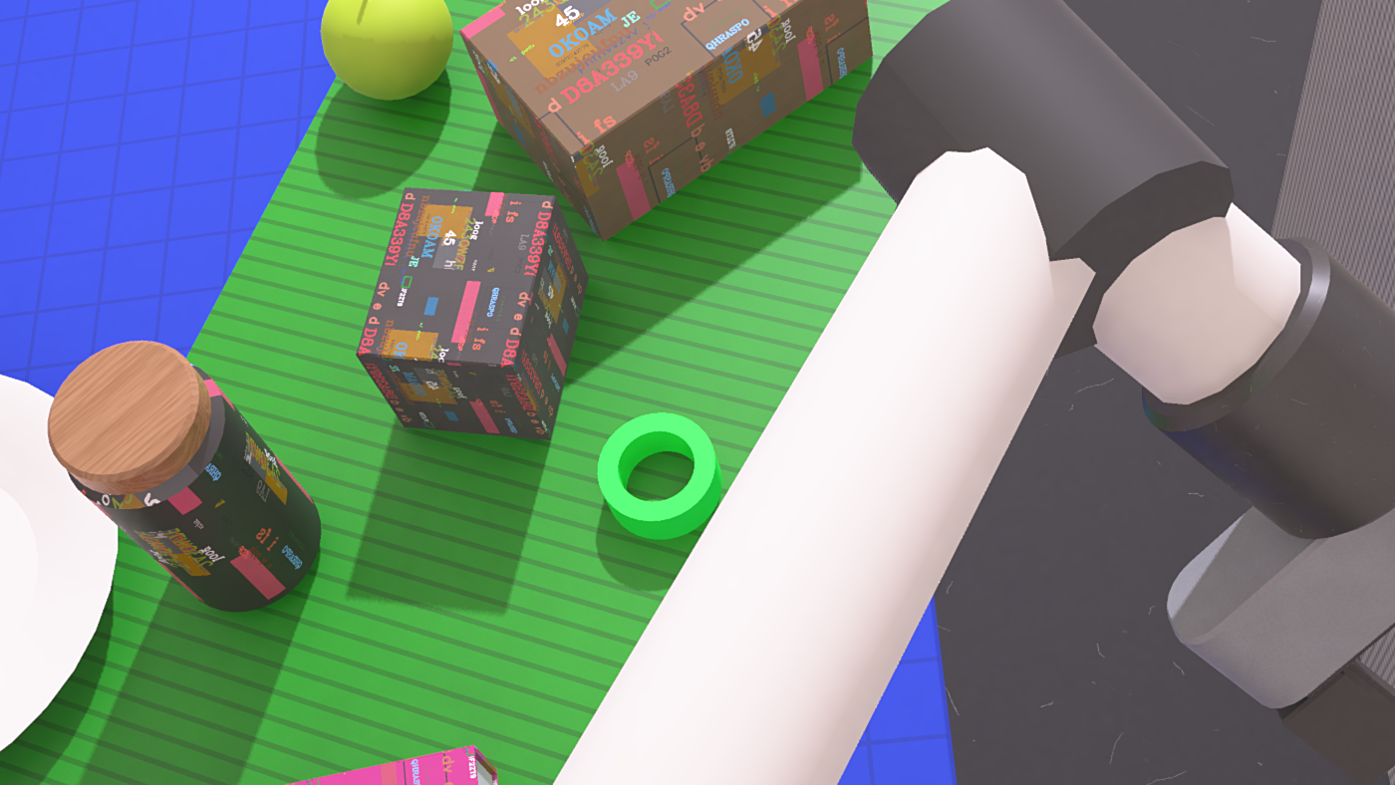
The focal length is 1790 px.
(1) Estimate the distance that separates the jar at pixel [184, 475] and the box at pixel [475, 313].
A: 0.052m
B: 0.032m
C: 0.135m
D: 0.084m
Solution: C
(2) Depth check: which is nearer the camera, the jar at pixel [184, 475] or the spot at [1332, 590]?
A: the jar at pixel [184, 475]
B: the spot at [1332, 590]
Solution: B
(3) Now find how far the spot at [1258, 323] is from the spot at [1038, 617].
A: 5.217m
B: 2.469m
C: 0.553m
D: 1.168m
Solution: D
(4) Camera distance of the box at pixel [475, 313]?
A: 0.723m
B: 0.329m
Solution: A
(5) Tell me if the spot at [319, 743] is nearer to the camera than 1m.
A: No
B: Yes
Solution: B
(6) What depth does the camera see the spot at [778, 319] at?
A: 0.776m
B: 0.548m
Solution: A
